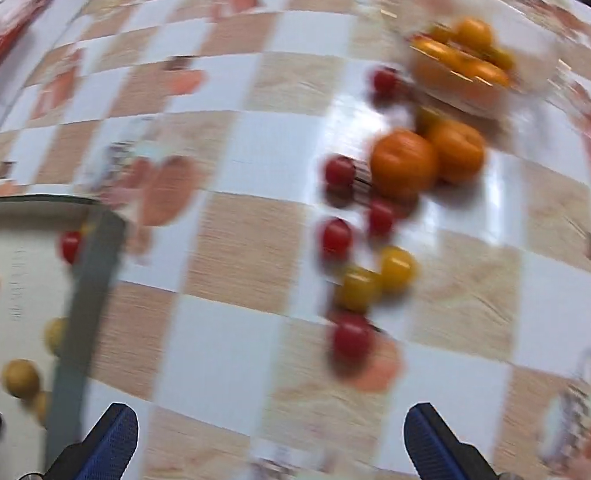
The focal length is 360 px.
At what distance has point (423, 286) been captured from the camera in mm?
181

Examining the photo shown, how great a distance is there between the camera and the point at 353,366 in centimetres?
17.0

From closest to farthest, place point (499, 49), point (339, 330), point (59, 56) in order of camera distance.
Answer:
point (339, 330) < point (499, 49) < point (59, 56)

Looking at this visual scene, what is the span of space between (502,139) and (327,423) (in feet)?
0.684

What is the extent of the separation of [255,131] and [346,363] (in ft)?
0.511

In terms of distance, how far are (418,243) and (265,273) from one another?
0.282 feet

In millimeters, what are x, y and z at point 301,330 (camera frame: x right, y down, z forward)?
(3, 46, 181)

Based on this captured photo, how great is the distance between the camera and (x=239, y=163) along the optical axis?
0.224m

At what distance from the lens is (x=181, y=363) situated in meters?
0.183

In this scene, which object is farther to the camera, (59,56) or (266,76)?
(59,56)

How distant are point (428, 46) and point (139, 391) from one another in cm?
28.1

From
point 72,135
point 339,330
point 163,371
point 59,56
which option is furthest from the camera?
point 59,56

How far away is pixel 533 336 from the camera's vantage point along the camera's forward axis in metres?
0.161

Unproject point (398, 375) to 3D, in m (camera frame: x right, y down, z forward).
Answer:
(0.053, 0.066, 0.166)

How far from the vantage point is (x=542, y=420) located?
0.143 meters

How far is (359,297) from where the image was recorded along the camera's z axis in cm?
16.8

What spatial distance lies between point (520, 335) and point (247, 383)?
0.152m

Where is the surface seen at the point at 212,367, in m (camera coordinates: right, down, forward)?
(-0.044, 0.068, 0.179)

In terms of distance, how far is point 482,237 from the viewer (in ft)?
0.609

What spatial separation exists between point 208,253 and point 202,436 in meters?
0.103

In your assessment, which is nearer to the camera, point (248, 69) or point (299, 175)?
point (299, 175)

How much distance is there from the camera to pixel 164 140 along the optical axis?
24.3 centimetres

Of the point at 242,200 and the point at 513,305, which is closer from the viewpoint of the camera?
the point at 513,305
